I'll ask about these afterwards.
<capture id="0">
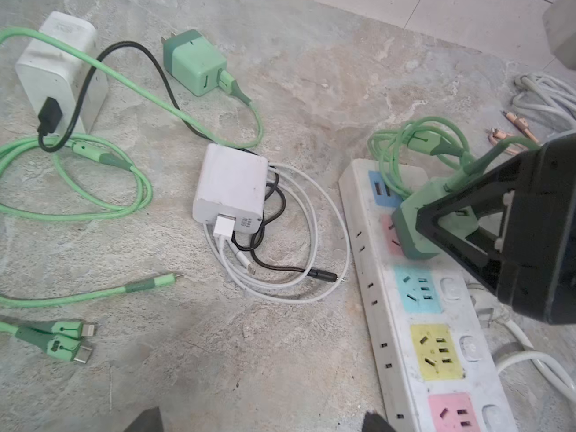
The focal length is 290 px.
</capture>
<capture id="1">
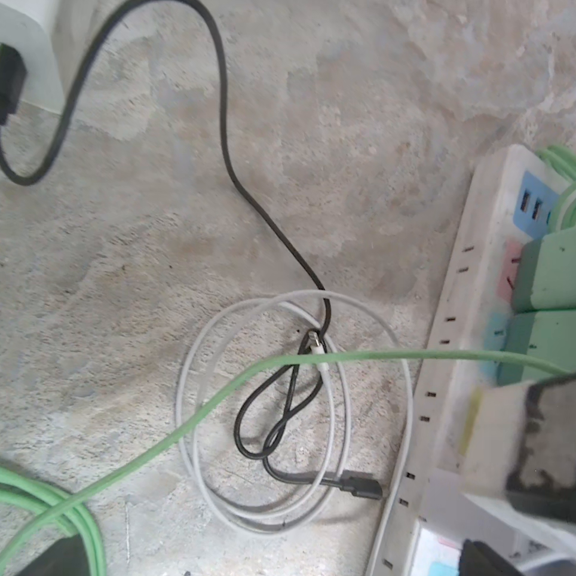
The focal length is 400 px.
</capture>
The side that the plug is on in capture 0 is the right.
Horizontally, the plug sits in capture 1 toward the left.
